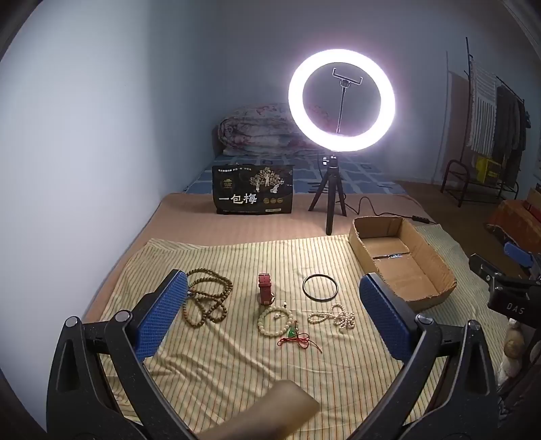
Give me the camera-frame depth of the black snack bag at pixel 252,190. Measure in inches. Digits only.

23

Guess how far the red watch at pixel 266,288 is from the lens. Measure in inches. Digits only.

13

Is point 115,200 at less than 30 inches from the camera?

yes

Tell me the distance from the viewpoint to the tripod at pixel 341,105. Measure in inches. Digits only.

17

